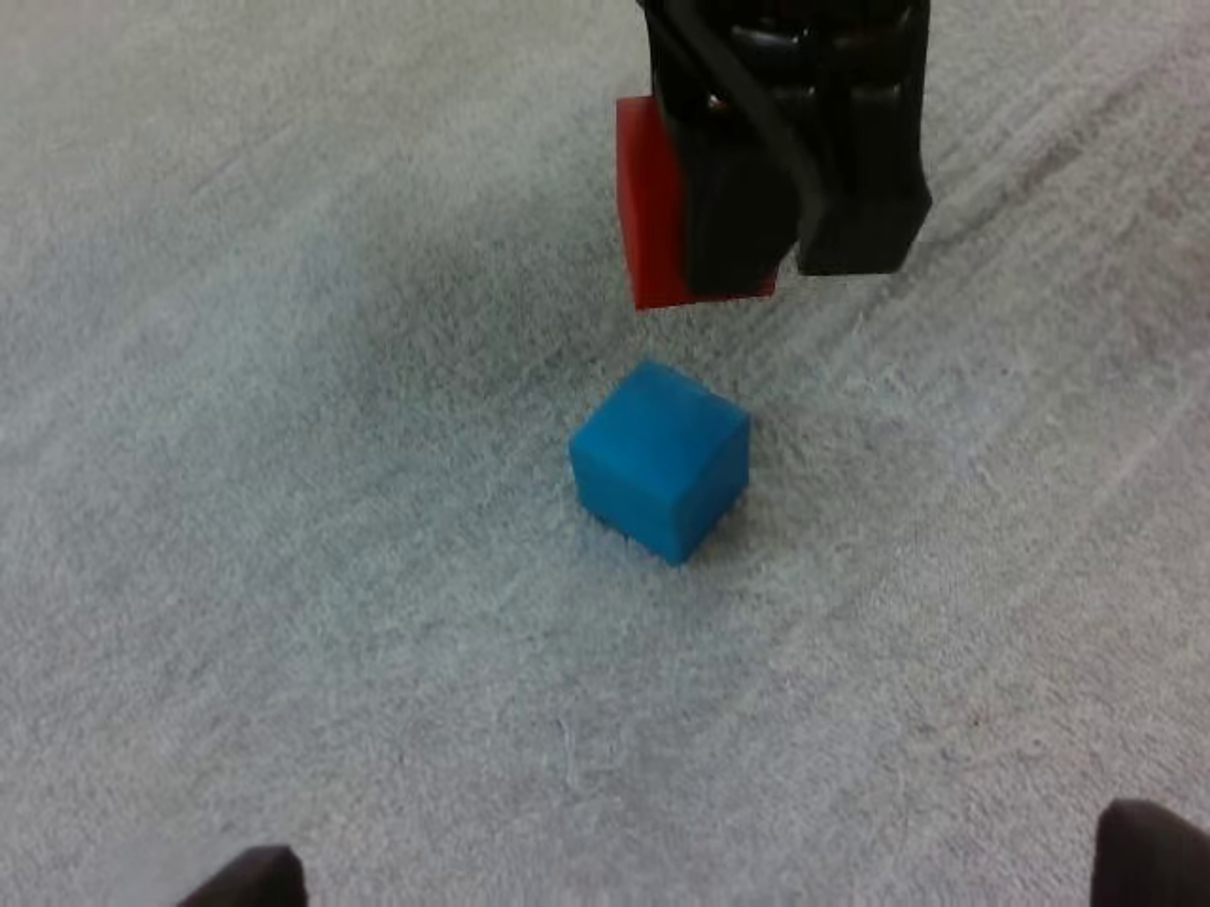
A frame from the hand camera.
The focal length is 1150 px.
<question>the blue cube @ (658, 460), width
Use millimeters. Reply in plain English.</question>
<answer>To grasp the blue cube @ (658, 460), the gripper must open about 55 mm.</answer>
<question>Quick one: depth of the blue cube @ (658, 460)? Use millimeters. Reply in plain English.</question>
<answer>From the viewpoint of this photo, the blue cube @ (658, 460) is 350 mm away.</answer>
